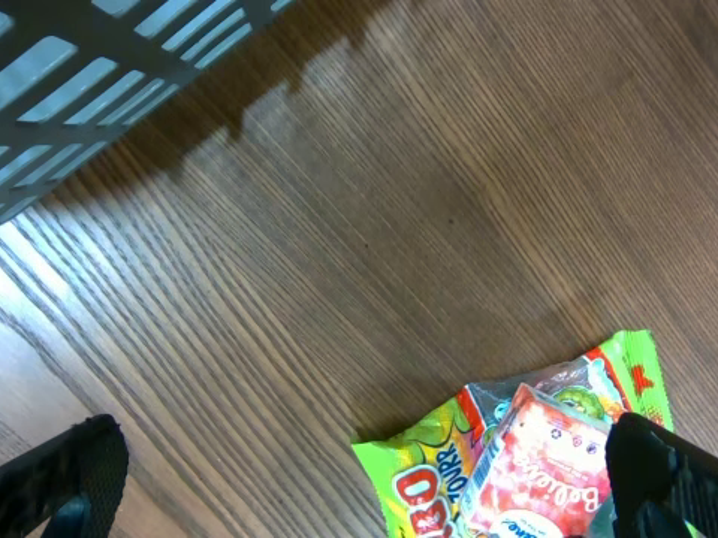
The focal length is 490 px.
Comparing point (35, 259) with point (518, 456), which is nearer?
point (518, 456)

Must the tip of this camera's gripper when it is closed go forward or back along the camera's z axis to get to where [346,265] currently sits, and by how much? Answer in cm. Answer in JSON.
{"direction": "forward", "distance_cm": 16.1}

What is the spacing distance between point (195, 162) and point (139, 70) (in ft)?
0.304

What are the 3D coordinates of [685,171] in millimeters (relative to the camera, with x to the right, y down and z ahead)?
(176, -53, 255)

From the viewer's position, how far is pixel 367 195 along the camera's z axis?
9.85 inches

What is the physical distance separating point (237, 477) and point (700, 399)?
273 millimetres

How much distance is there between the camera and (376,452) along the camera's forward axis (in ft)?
0.822

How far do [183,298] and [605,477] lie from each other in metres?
0.223

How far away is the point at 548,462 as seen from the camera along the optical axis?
0.224 meters

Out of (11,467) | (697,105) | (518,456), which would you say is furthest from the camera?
(697,105)

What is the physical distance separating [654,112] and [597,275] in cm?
9.0

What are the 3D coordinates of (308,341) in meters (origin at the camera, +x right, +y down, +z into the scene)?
(-0.027, 0.039, 0.263)

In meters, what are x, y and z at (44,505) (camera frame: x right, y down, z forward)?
(-0.048, 0.036, 0.074)

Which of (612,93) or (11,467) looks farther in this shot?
(612,93)

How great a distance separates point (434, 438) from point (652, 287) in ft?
0.484

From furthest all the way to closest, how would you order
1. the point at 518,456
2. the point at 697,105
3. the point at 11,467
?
1. the point at 697,105
2. the point at 518,456
3. the point at 11,467

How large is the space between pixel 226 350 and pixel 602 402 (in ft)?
0.650

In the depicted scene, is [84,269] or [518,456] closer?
[518,456]

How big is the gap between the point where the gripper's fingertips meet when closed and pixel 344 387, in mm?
176

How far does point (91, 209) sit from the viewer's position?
0.247 m

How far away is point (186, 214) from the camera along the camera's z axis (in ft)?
0.815

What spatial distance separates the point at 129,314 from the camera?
25.7 centimetres

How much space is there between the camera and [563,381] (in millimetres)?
249

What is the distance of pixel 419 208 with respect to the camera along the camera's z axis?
0.252m

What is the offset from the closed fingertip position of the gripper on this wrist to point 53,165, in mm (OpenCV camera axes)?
(-118, -74, 91)

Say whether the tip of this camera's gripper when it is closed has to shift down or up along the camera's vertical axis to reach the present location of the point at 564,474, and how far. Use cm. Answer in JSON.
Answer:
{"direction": "down", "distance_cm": 6.2}

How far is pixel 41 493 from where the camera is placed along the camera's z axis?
7.3 cm
